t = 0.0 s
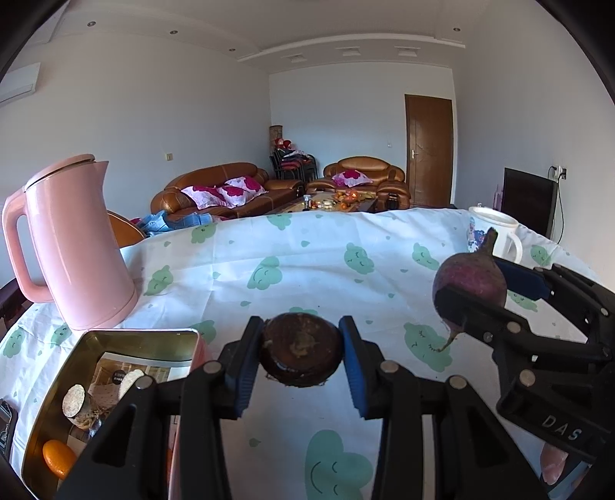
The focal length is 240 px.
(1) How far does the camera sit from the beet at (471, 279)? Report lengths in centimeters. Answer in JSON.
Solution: {"result_cm": 9.8}
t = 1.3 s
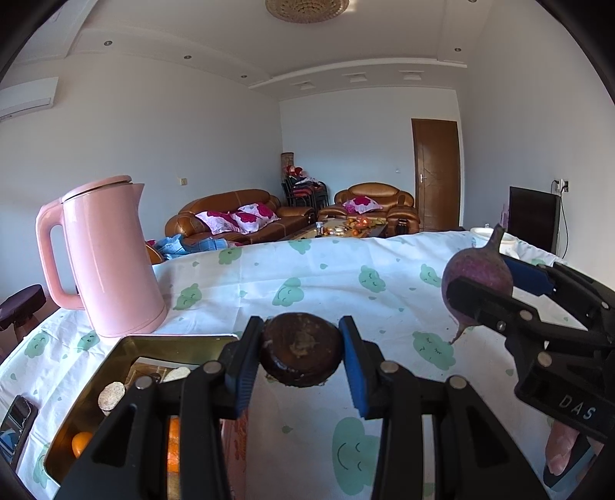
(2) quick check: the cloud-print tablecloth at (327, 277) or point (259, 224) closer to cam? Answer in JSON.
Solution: {"result": "cloud-print tablecloth at (327, 277)"}
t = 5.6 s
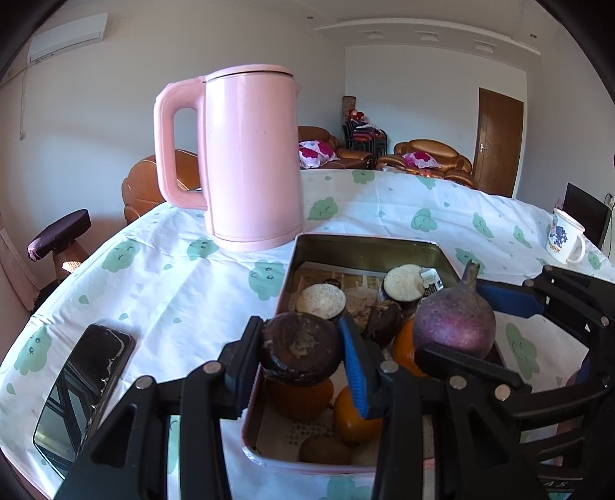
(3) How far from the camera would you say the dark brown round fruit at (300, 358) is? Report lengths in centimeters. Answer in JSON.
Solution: {"result_cm": 9.2}
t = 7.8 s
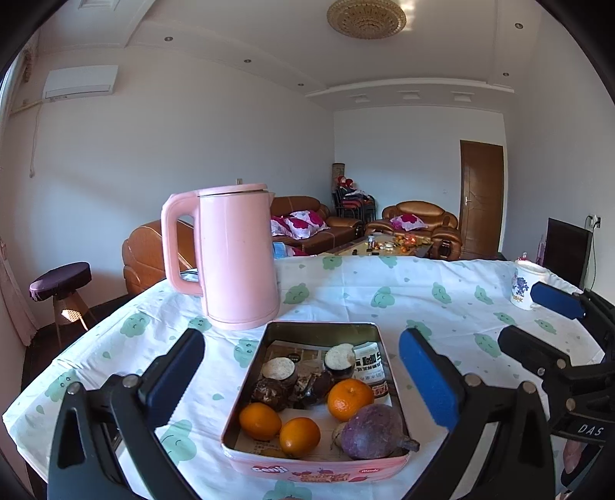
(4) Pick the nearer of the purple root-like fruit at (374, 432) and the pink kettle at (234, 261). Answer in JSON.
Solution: {"result": "purple root-like fruit"}
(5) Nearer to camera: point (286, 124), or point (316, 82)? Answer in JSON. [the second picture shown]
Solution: {"result": "point (316, 82)"}
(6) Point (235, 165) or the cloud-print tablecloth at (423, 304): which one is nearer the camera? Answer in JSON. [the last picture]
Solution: {"result": "cloud-print tablecloth at (423, 304)"}
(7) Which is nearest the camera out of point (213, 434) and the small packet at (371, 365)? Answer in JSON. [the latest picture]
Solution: {"result": "point (213, 434)"}
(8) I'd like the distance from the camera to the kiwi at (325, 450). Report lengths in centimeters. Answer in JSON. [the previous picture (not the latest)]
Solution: {"result_cm": 8.8}
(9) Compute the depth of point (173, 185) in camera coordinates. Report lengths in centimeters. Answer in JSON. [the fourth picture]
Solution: {"result_cm": 212.8}
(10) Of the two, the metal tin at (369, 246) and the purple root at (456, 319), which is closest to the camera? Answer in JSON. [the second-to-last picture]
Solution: {"result": "purple root"}
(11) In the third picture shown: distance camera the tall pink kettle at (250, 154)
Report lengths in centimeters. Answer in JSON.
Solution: {"result_cm": 24.1}
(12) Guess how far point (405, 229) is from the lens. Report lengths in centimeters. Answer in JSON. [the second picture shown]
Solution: {"result_cm": 300.6}
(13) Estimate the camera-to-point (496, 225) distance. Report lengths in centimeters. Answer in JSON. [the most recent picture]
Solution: {"result_cm": 311.3}
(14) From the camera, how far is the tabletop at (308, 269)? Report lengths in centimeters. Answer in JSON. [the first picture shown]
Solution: {"result_cm": 34.0}
